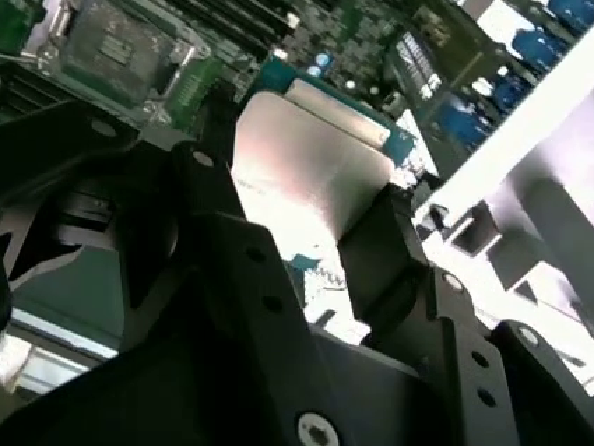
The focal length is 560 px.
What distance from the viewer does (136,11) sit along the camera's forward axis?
0.327 metres

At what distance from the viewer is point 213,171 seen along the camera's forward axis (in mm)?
105

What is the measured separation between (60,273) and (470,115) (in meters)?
0.227

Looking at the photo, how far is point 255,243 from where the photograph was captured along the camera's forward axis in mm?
88

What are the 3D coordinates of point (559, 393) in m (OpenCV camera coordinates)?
(0.046, 0.030, 0.100)

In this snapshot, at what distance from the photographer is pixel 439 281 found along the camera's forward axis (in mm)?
119

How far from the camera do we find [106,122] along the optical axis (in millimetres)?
105

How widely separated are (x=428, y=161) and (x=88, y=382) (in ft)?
0.771

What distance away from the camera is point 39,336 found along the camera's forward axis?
27.5 centimetres

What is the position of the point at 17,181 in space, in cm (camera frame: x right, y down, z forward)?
(-4.2, -0.6, 8.0)

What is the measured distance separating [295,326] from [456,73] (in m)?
0.202

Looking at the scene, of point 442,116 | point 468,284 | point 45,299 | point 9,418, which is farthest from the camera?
point 468,284

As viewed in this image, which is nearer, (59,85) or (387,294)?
(387,294)

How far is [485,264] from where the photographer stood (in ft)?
1.540

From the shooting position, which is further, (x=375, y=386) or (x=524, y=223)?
(x=524, y=223)

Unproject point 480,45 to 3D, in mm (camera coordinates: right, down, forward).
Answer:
(78, -76, 241)

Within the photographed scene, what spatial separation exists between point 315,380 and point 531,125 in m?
0.174

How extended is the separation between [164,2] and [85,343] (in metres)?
0.202

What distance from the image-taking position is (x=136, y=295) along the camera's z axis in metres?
0.102

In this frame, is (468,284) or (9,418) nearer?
(9,418)

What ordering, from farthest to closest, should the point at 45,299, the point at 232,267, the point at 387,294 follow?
the point at 45,299 → the point at 387,294 → the point at 232,267

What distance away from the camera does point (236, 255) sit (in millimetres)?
83
